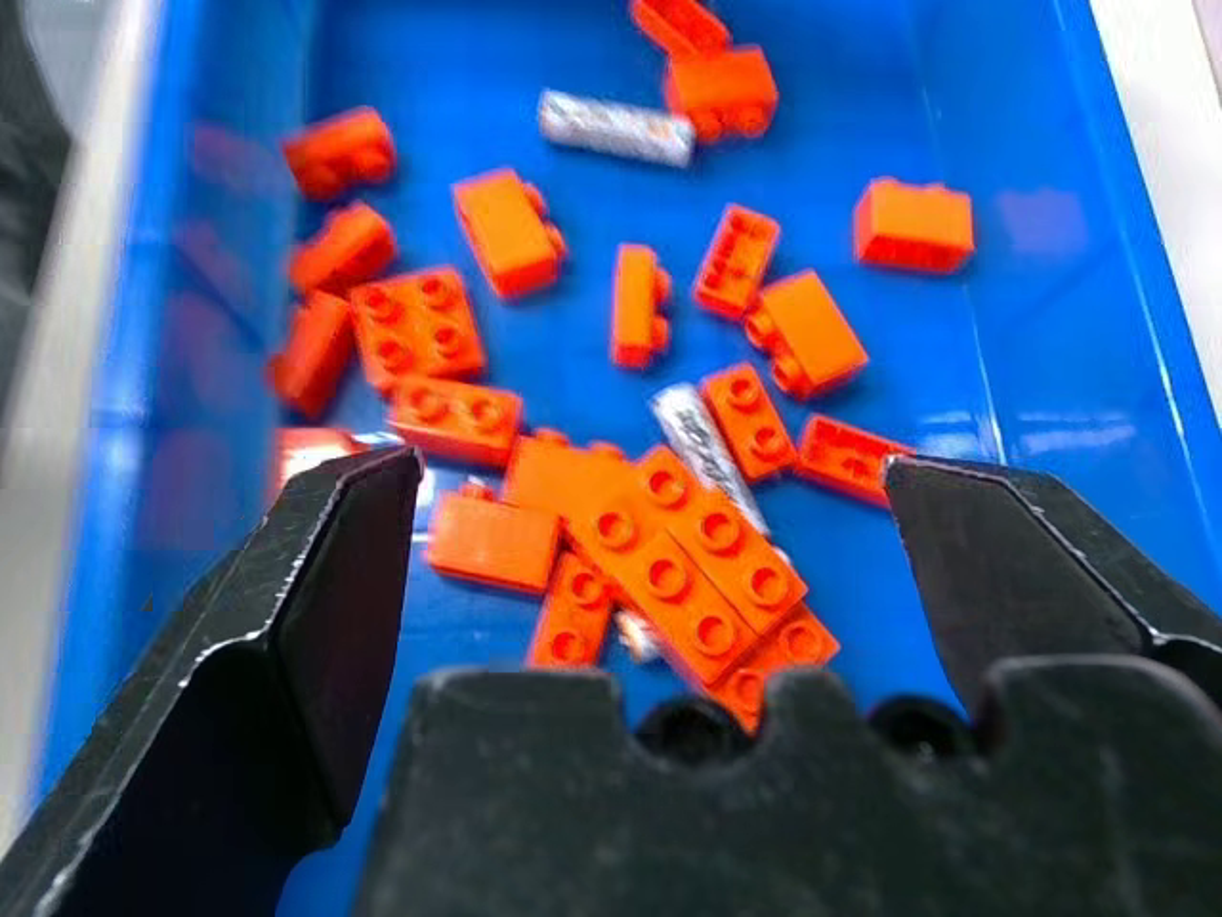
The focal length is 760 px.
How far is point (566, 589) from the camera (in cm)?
18.1
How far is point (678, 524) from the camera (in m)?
0.182
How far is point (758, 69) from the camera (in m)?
0.235
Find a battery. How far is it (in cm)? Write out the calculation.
Position in the image: (596, 125)
Endpoints: (539, 114), (694, 144)
Apparent size = sqrt((694 - 539)^2 + (144 - 114)^2) = 158 px
Physical size ≈ 4.8 cm
Depth = focal length * physical size / apparent size = 760 * 4.8 / 158 = 23.1 cm
